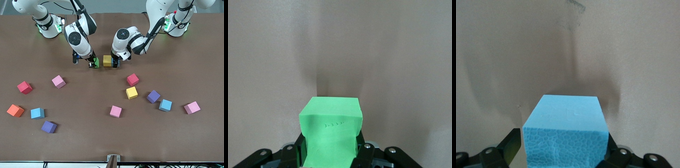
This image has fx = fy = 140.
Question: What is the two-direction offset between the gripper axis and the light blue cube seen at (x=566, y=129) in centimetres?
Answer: 0.9 cm to the right, 3.9 cm up

